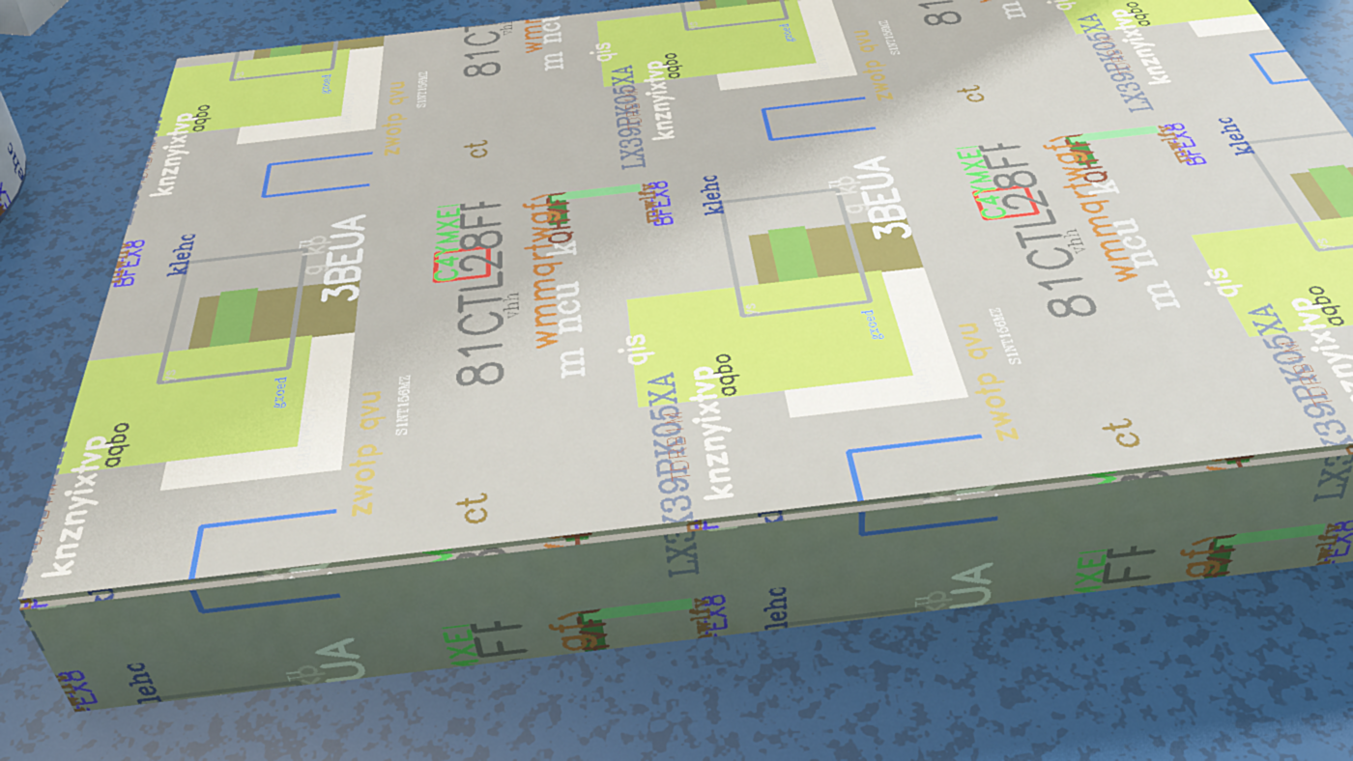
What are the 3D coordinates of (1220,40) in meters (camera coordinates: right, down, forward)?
(0.096, -0.060, 0.277)

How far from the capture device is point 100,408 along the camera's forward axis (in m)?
0.224

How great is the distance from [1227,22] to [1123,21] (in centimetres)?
1.8

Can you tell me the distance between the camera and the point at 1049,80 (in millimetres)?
271

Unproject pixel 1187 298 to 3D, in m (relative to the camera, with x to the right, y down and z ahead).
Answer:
(0.073, -0.012, 0.225)

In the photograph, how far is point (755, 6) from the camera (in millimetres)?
298

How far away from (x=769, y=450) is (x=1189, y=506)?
2.18 inches

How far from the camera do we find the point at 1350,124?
29.4cm

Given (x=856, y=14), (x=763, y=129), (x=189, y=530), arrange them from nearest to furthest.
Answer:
(x=189, y=530) < (x=763, y=129) < (x=856, y=14)

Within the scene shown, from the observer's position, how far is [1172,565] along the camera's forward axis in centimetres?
21.2

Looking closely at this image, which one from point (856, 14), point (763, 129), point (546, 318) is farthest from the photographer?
point (856, 14)

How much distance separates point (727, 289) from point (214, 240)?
0.279 ft

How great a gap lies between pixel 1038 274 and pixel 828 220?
3.4 cm

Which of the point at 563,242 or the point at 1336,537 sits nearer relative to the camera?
the point at 1336,537

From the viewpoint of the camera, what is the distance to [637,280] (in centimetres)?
23.7

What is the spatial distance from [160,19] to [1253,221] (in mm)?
247

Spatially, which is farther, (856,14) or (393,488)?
(856,14)

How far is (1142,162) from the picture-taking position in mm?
251

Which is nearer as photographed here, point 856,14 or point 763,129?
point 763,129

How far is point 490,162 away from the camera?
0.867 ft

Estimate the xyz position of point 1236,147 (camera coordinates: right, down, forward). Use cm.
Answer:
(9.0, -3.8, 25.2)

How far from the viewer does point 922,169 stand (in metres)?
0.254

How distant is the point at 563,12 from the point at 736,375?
0.156 meters
